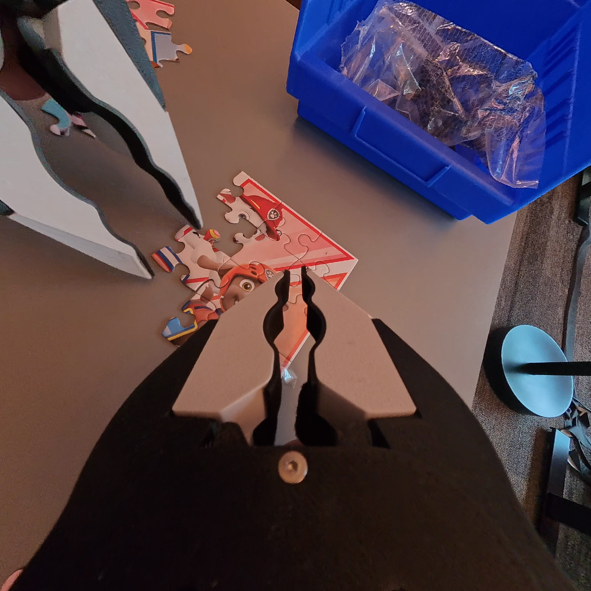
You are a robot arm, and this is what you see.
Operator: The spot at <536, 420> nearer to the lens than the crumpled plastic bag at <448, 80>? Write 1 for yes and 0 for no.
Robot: 0
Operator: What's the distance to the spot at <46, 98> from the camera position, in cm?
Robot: 17.6
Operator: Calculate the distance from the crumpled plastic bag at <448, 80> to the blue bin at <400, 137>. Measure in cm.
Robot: 5.1
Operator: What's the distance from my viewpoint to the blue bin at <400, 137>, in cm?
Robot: 18.6
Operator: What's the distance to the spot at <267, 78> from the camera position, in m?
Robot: 0.234
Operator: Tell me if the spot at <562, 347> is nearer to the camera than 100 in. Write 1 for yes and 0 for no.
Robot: 1
